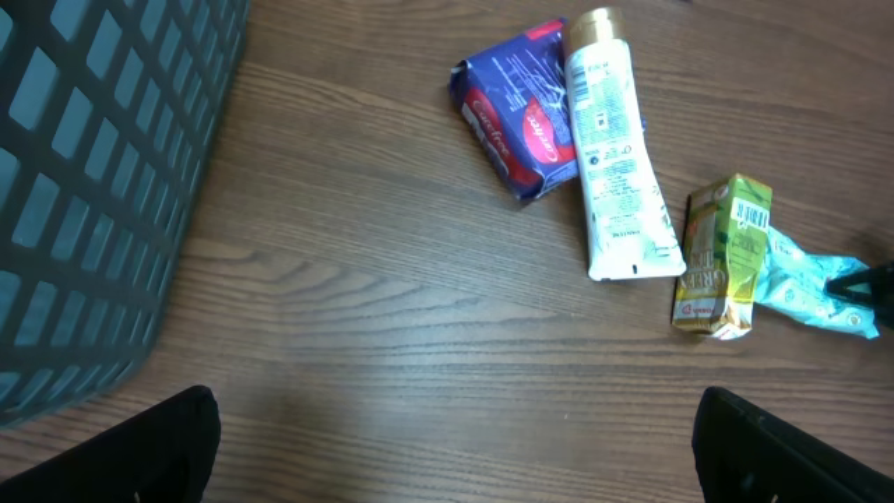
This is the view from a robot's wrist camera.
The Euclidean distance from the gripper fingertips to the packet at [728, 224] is 0.37 metres.
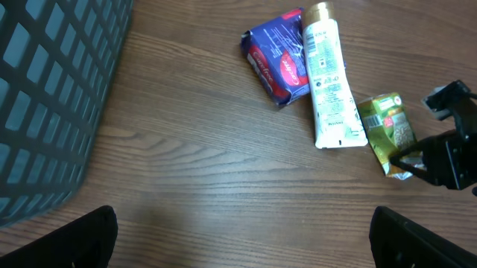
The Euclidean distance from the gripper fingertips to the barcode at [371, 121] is 0.37 metres.
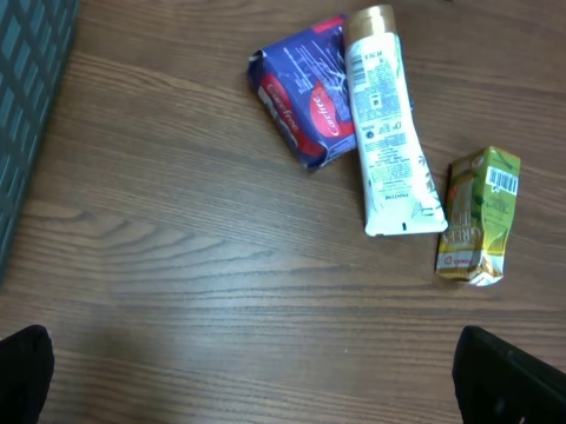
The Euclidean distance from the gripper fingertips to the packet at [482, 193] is 0.36 metres.
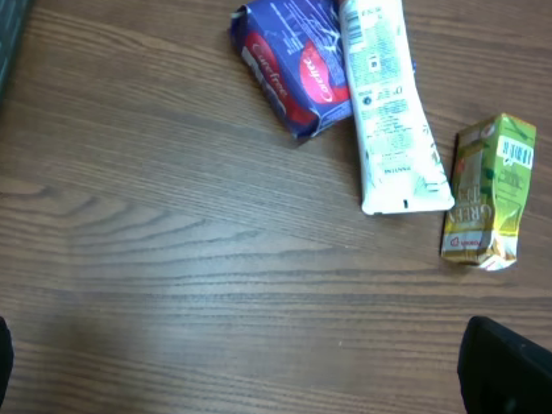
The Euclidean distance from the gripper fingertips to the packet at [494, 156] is 0.37 metres.
